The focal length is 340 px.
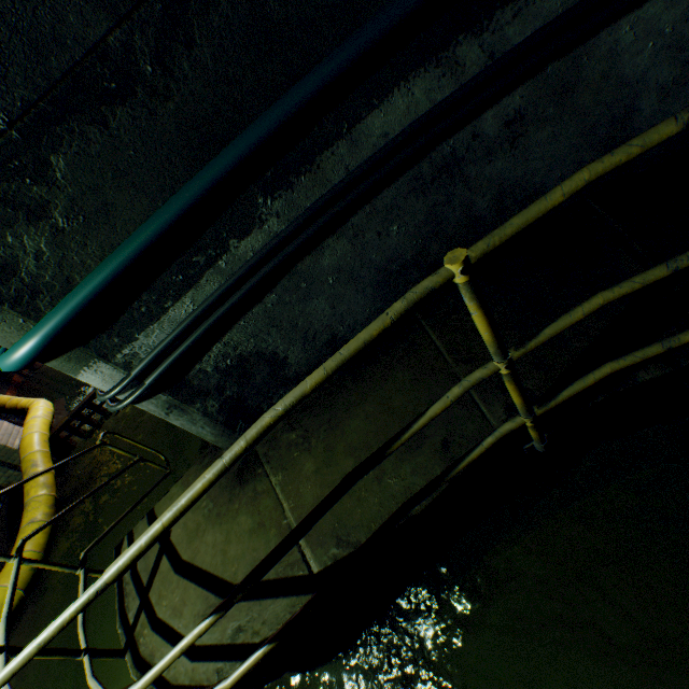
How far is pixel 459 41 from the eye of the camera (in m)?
1.82

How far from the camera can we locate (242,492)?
265cm

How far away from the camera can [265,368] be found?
259 cm

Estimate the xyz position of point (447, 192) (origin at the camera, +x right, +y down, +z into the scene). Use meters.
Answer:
(0.70, -1.04, 2.35)

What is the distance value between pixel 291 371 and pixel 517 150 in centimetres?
219

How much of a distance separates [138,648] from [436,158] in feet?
12.4

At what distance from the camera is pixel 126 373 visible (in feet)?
6.98

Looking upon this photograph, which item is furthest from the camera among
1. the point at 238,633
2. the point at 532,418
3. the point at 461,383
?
the point at 238,633

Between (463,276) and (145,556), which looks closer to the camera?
(463,276)

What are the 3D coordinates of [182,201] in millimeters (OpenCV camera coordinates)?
(-824, -725, 1751)

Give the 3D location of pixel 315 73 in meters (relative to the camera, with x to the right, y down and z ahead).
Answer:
(-0.14, -1.31, 1.67)

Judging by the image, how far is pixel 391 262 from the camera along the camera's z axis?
101 inches

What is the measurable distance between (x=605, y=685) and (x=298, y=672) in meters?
1.83

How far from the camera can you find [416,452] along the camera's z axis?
6.75 ft

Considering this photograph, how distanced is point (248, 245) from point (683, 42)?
8.66ft

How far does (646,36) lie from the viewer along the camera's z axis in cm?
184

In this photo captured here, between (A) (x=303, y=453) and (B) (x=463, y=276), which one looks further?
(A) (x=303, y=453)

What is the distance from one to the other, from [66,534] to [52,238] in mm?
5856

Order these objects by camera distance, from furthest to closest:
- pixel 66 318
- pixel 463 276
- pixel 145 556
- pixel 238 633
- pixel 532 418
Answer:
pixel 145 556
pixel 238 633
pixel 66 318
pixel 532 418
pixel 463 276

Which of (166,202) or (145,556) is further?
(145,556)

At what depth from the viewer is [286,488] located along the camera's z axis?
2.43 meters

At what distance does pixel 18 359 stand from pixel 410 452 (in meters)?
2.15

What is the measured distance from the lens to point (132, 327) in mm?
2033
